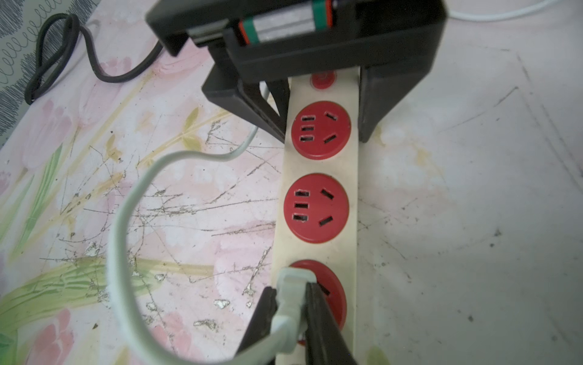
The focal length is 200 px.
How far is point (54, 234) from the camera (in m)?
0.235
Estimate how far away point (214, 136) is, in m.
0.201
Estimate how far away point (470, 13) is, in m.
0.151
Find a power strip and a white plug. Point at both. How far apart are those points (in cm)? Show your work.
Power strip: at (318, 133), depth ≈ 12.9 cm
White plug: at (294, 278), depth ≈ 9.8 cm
Offset across the image ≈ 7.3 cm
Depth offset = 12.9 - 9.8 = 3.1 cm
Total distance = sqrt(offset across the image^2 + depth offset^2) = sqrt(7.3^2 + 3.1^2) = 7.9 cm
